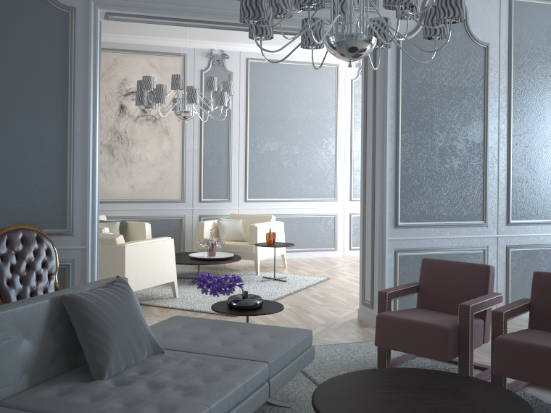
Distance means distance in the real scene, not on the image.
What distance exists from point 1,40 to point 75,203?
3.59ft

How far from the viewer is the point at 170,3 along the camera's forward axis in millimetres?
4188

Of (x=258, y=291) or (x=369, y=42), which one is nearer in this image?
(x=369, y=42)

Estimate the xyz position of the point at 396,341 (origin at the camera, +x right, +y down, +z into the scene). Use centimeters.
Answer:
(67, 74, 358)

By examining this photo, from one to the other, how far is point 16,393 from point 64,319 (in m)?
0.33

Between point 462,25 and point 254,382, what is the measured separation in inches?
137

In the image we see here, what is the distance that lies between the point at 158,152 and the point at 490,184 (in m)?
4.21

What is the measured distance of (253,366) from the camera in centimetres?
265

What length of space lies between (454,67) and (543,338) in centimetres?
240

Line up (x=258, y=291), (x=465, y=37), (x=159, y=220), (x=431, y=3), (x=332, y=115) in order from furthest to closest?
1. (x=332, y=115)
2. (x=159, y=220)
3. (x=258, y=291)
4. (x=465, y=37)
5. (x=431, y=3)

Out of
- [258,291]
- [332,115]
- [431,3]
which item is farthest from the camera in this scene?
[332,115]

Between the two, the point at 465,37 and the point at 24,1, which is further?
the point at 465,37

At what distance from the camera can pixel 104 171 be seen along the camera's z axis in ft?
25.1

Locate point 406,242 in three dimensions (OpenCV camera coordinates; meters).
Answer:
(0.98, 0.27, 4.85)

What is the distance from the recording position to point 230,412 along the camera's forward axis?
239 centimetres

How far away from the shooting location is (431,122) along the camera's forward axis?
4859 mm

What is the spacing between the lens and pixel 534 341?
10.2ft

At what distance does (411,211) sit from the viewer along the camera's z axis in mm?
4846

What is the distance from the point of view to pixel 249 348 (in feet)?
9.72

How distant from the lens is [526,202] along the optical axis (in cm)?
518

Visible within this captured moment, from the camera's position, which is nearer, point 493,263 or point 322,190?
point 493,263

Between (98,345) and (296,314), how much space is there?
291cm

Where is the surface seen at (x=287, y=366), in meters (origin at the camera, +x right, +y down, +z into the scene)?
(0.05, 0.72, 2.94)
